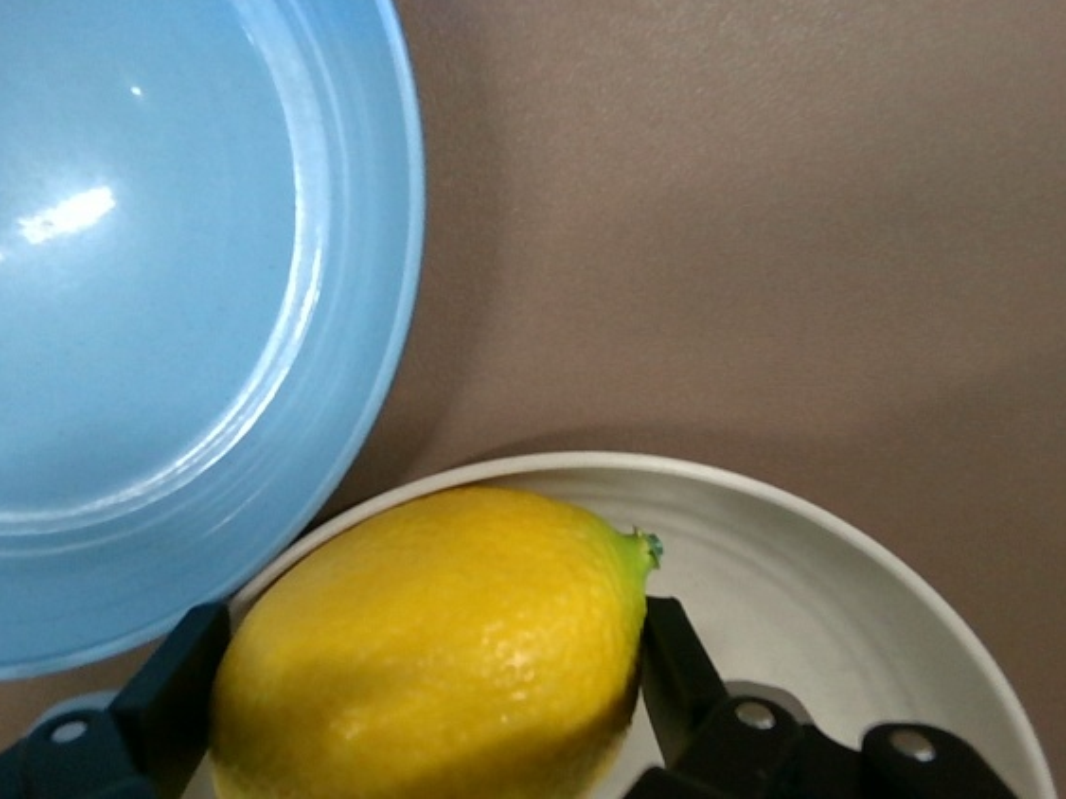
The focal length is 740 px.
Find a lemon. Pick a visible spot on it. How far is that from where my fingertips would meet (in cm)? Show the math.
Where the fingertips would meet: at (437, 614), depth: about 16.4 cm
Lemon: at (445, 656), depth: about 11.4 cm
Ahead = object depth - fingertip depth = 11.4 - 16.4 = -5.0 cm
Right of the fingertips: about 0.5 cm
Down from the fingertips: about -1.1 cm
Total distance = sqrt(ahead^2 + right^2 + down^2) = sqrt((-5.0)^2 + 0.5^2 + (-1.1)^2) = 5.1 cm
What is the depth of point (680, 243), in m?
0.162
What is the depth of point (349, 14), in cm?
14.3
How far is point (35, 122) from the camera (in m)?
0.156
